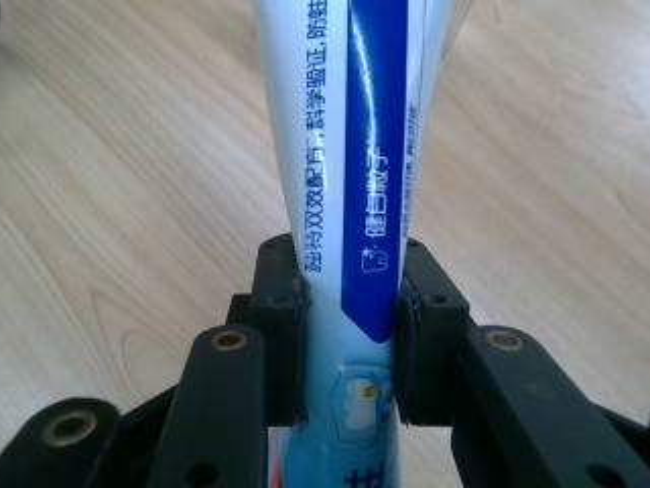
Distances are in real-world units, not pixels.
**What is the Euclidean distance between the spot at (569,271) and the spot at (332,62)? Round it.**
I'd say 8 inches.

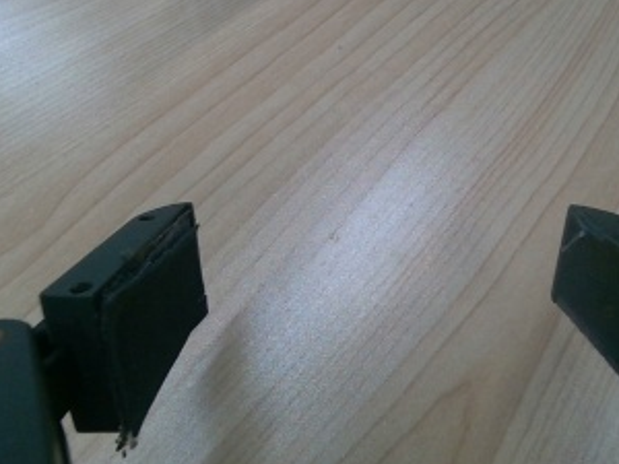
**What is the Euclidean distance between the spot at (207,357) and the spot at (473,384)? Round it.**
I'd say 3 inches.

